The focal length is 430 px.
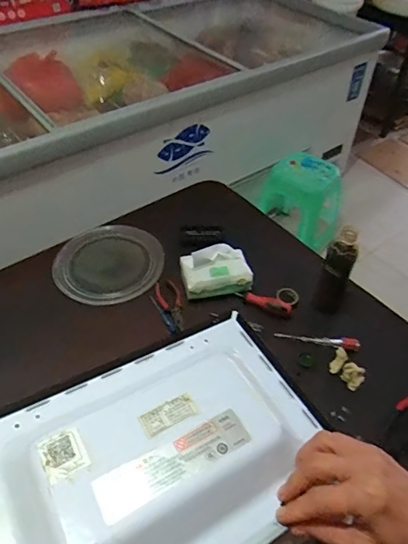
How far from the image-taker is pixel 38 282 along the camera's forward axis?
0.954 meters

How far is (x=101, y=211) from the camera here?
157.6cm

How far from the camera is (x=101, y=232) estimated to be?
1.020 meters

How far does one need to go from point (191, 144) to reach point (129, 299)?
34.91 inches

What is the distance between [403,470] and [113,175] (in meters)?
1.367

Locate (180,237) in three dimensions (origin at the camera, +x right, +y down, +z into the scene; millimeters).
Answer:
(-57, -84, 1045)

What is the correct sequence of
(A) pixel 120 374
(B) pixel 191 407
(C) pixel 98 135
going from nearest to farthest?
(B) pixel 191 407
(A) pixel 120 374
(C) pixel 98 135

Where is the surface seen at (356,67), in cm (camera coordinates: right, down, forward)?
(76.5, -103.1, 213.4)

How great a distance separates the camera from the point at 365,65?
2106 mm

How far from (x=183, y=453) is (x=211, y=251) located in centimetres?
56.0

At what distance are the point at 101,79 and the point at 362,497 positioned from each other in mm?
2204

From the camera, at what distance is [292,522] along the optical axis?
14.71 inches

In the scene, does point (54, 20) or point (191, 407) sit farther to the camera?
point (54, 20)

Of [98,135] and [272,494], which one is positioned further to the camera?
[98,135]

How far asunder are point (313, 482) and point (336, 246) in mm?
509

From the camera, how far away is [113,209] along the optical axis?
159.1 centimetres

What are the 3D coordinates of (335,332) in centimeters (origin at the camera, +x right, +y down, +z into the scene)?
(26.1, 12.1, 84.5)

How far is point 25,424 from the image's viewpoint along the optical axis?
1.409 feet

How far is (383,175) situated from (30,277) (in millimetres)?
2304

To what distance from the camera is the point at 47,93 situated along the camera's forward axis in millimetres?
1780

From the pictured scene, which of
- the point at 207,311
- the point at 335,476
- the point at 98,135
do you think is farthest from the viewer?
the point at 98,135

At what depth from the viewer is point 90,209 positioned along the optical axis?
1.563 meters
